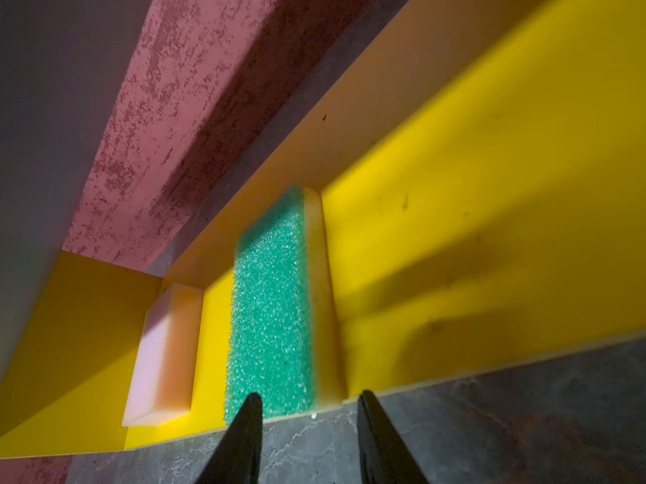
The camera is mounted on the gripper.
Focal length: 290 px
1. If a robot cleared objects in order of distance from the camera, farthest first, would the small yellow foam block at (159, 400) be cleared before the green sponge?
Yes.
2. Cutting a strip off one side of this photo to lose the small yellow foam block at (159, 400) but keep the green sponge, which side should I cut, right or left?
Left.
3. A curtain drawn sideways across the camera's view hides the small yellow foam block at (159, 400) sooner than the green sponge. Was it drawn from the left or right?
Left.
